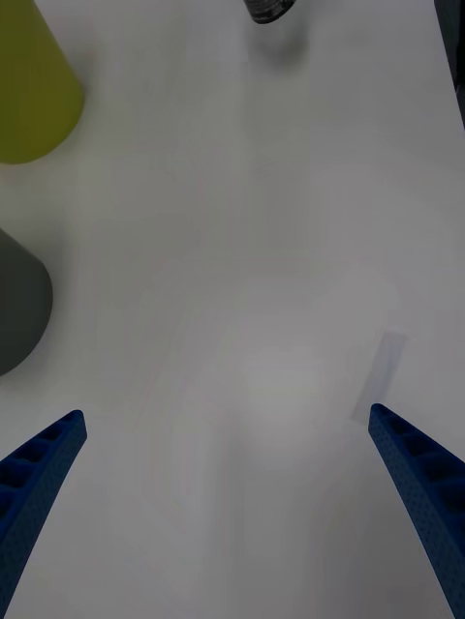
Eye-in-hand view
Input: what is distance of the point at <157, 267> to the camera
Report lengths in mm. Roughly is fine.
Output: approximately 410 mm
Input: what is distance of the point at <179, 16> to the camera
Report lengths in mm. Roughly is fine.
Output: approximately 516 mm
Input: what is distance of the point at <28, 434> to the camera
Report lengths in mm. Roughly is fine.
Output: approximately 386 mm
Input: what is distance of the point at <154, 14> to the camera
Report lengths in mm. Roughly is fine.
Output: approximately 528 mm
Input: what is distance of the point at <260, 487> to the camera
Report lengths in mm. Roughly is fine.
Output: approximately 318 mm
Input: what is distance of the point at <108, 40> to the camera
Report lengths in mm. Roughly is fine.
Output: approximately 537 mm
